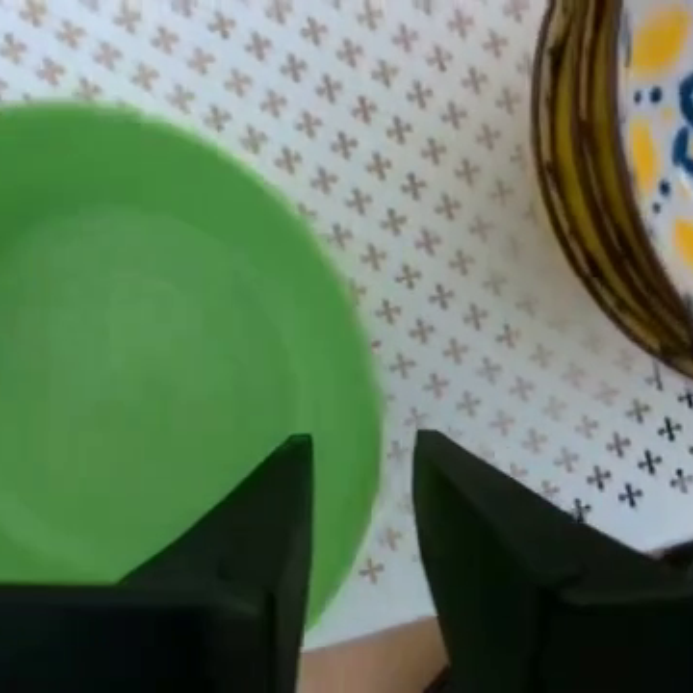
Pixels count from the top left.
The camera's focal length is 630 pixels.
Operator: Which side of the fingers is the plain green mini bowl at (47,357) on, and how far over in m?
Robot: left: 0.068 m
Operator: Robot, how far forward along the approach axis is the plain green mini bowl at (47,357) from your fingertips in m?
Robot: 0.038 m
